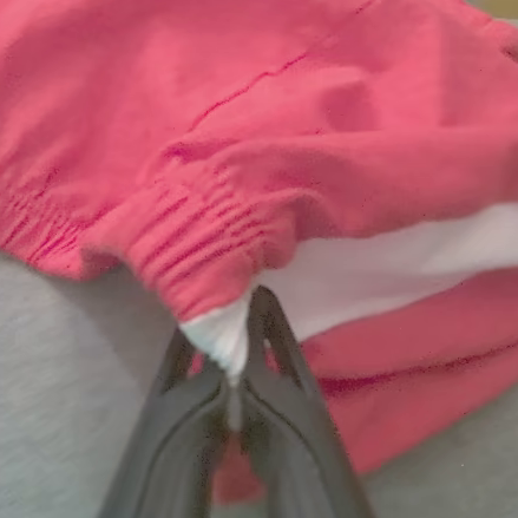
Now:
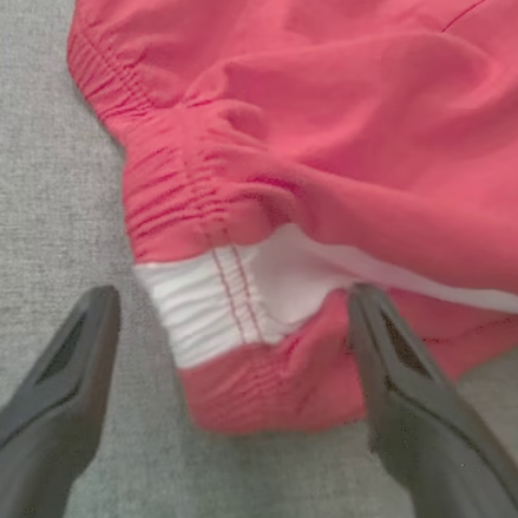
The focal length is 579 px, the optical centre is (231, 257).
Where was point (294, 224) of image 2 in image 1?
moved
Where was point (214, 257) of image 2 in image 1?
moved
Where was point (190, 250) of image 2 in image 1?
moved
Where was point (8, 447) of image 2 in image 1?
on the gripper
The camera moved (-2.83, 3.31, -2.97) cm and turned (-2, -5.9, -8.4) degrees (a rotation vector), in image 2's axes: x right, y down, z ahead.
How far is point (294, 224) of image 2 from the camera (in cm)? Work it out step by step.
In image 1: it moved, so can't triangulate
Estimated depth ≈ 11.2 cm
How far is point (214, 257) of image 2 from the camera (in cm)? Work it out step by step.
In image 1: it moved, so can't triangulate
Estimated depth ≈ 10.6 cm
